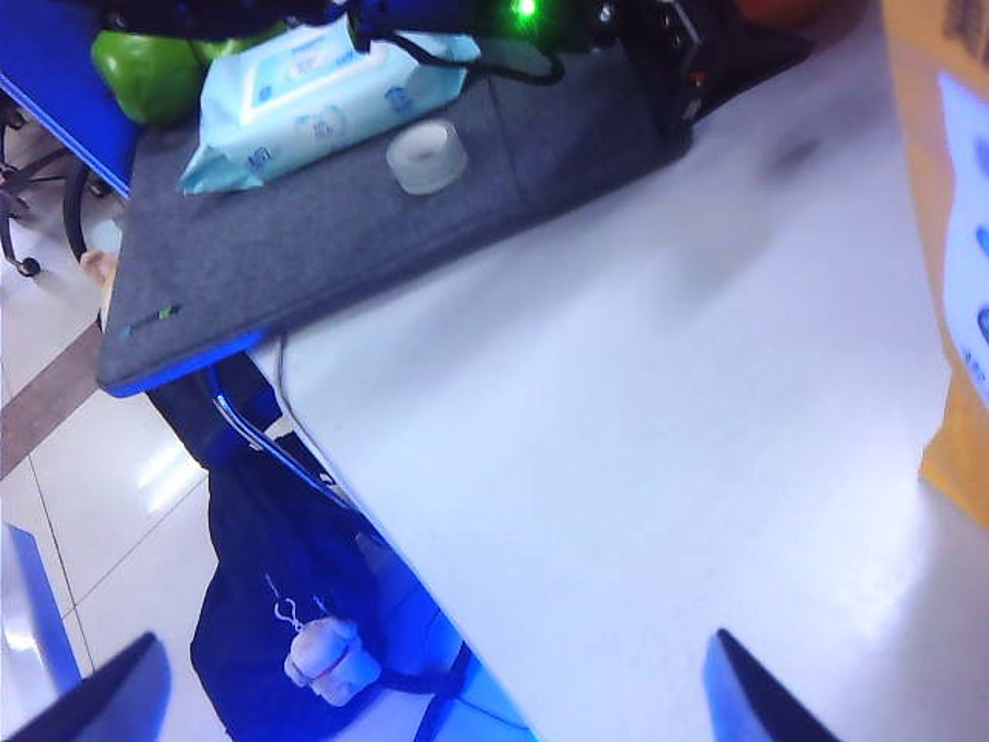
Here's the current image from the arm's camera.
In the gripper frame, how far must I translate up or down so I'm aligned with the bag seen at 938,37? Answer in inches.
up 2.8
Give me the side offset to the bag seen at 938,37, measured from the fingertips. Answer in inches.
right 2.7
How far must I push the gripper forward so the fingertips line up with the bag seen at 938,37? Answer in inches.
1.8
